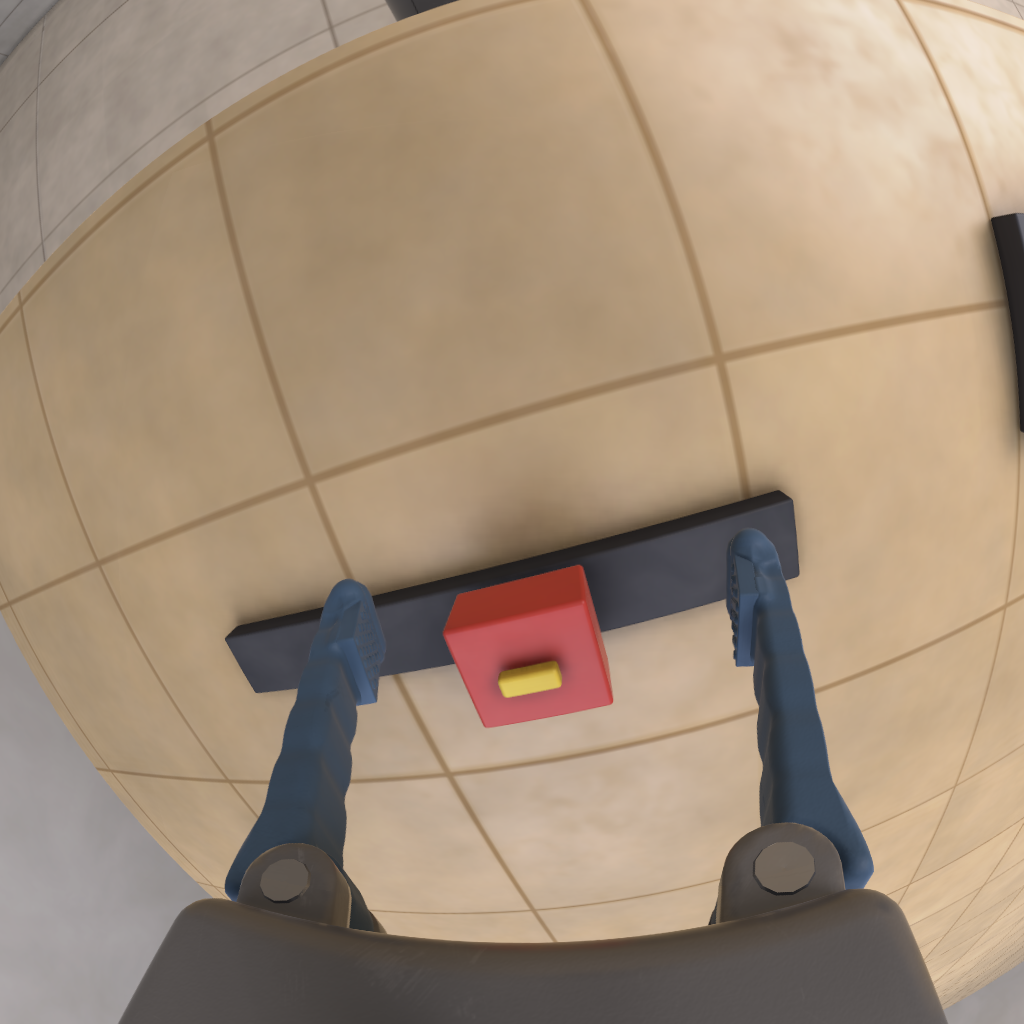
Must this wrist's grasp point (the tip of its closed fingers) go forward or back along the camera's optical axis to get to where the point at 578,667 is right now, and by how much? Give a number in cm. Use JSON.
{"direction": "forward", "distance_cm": 2.4}

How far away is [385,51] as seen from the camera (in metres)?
0.179

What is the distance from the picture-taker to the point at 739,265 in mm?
205

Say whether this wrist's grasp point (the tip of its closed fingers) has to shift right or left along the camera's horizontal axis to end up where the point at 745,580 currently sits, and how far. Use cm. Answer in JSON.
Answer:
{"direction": "right", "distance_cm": 5.4}

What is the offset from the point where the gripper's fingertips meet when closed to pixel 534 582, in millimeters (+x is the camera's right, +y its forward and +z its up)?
(-3, 43, -1)

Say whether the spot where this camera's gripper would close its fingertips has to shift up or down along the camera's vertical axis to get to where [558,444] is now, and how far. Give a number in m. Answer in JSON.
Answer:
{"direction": "up", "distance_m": 0.062}

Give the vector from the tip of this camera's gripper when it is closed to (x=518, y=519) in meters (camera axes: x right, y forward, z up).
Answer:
(-0.009, 0.081, 0.026)

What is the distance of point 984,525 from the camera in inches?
9.02

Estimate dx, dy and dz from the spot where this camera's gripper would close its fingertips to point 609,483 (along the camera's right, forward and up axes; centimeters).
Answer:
(3.5, 7.1, 4.4)

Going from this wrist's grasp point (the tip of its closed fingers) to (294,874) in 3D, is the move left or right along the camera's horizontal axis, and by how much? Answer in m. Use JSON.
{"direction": "left", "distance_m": 0.048}

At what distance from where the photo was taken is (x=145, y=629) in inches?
12.15

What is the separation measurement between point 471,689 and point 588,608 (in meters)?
0.063

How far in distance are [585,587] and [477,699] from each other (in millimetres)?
68

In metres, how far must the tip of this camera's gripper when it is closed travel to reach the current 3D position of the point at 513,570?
0.076

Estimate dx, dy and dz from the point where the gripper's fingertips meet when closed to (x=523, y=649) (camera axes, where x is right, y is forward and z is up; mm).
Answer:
(-8, 23, -26)

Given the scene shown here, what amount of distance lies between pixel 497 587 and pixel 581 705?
64mm

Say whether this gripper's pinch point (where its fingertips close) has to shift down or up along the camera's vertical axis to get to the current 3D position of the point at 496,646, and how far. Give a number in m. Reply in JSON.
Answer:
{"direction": "down", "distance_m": 0.025}

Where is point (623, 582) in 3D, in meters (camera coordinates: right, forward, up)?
(0.055, 0.241, -0.035)

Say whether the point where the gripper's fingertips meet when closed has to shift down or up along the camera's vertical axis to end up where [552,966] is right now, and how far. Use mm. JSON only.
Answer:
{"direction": "down", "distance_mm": 20}

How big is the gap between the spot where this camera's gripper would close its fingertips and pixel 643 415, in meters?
0.109
